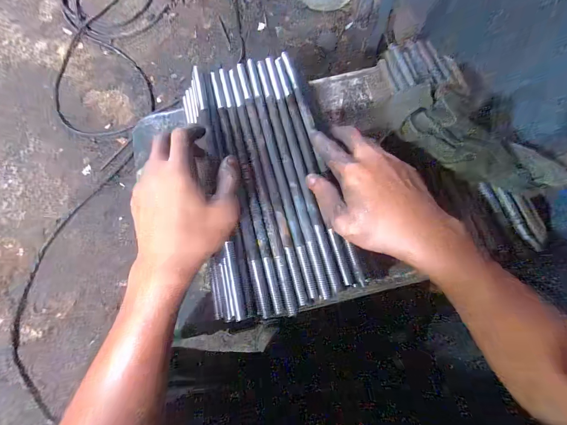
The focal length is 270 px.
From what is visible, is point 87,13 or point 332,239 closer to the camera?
point 332,239

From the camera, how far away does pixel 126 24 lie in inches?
37.82

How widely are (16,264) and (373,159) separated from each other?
100.7cm

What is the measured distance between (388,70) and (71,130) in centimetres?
94.2

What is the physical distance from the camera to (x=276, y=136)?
0.322 meters

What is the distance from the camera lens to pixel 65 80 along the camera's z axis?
0.906 m

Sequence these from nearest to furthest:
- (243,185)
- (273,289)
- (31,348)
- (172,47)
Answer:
(273,289) → (243,185) → (31,348) → (172,47)

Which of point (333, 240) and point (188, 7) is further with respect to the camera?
point (188, 7)

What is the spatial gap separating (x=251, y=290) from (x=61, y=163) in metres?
0.884

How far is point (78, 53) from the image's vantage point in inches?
36.51

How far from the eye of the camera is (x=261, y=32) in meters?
0.927

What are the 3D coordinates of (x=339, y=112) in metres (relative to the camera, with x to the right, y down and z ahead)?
(0.082, -0.146, 0.392)

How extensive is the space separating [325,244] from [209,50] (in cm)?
91.6

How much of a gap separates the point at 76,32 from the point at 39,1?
0.226 meters

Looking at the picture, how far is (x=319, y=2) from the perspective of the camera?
2.978 feet

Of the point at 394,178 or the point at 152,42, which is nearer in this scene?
the point at 394,178

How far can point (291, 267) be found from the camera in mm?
276

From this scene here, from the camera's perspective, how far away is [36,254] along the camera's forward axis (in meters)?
0.760

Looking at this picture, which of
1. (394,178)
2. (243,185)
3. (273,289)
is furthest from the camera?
(243,185)

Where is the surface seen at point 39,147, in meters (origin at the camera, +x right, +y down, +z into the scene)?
(-0.769, -0.205, 0.845)

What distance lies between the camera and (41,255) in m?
0.755

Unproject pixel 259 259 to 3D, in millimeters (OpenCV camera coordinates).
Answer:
(-25, 49, 278)

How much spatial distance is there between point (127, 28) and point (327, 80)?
94.4cm
